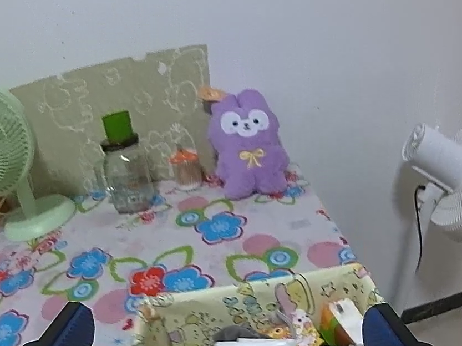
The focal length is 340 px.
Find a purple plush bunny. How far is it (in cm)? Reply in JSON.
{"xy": [244, 127], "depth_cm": 62.3}
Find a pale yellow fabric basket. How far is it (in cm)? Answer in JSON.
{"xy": [179, 325], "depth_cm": 28.7}
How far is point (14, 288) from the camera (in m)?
0.46
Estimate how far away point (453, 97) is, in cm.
71.3
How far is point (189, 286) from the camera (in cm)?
43.4
